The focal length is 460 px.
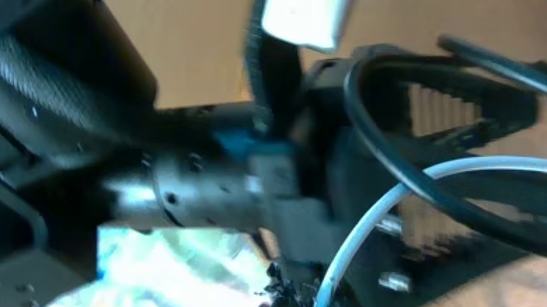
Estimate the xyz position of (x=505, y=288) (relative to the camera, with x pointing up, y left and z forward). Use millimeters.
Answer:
(-97, -167, 315)

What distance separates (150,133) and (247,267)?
928 mm

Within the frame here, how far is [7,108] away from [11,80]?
12 millimetres

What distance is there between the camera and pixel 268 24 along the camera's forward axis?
0.476 feet

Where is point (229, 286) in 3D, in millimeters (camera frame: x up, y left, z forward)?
(-311, 100, 1073)

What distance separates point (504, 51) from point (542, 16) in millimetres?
35

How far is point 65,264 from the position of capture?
0.191 metres

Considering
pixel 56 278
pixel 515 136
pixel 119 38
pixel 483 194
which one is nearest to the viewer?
pixel 483 194

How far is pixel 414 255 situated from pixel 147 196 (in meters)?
0.108

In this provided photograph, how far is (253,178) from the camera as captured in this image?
0.561ft

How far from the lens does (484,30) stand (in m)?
0.346

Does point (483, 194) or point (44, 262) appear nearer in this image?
point (483, 194)

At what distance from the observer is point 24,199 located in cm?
18.4

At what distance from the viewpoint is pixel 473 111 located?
0.194 m

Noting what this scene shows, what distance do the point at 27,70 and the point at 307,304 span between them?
0.390 feet

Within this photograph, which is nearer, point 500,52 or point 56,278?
point 56,278

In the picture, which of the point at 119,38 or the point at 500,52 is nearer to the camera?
the point at 119,38

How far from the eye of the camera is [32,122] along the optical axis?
0.523 ft

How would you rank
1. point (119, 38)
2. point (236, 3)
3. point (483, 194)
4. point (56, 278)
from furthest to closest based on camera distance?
point (236, 3) > point (56, 278) > point (119, 38) > point (483, 194)

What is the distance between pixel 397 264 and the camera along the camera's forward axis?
14.0 cm

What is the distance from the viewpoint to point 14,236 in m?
0.192

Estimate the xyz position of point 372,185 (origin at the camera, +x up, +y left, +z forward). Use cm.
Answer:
(-1.0, -3.1, 13.9)
